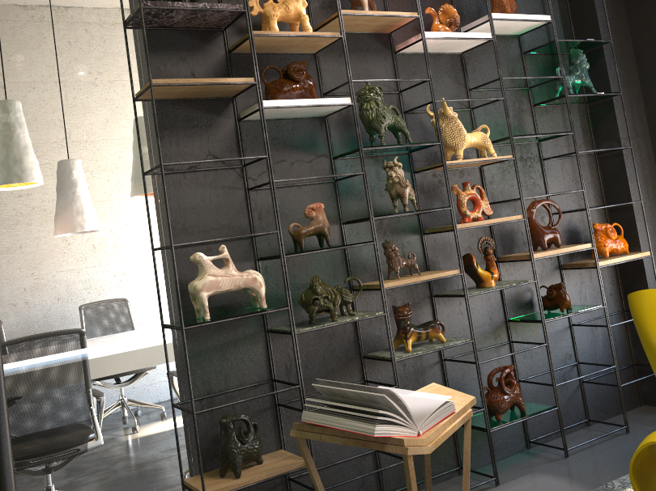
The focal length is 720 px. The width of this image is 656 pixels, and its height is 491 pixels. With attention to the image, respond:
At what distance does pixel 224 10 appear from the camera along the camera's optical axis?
309cm

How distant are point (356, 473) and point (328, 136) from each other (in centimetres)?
166

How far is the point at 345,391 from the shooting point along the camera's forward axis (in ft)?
9.23

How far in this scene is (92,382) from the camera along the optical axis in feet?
9.97

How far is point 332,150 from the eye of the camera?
3633 millimetres

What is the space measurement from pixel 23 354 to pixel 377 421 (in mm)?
1441

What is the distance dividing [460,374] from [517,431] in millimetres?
515

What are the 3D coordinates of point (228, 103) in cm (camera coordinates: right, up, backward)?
(-47, 68, -337)

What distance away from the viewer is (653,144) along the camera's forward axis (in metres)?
4.66

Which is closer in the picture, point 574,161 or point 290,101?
point 290,101

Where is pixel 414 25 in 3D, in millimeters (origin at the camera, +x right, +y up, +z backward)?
(490, 1245, -3980)

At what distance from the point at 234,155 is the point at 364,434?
4.62 feet

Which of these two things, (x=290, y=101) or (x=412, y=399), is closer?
(x=412, y=399)

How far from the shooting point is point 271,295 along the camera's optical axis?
342 cm

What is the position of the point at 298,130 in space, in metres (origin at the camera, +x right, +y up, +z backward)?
(-0.15, 0.58, -3.55)

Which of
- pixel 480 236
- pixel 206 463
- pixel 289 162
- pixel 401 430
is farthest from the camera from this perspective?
pixel 480 236

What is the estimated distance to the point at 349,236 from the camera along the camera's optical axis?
12.0 ft

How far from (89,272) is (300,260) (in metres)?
1.00

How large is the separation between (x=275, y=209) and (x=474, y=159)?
121cm

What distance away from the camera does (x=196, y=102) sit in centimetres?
328

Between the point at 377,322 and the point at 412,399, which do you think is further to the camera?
the point at 377,322

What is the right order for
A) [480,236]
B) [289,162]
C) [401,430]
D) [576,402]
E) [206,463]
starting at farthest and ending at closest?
[576,402], [480,236], [289,162], [206,463], [401,430]

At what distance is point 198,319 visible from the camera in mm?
3124
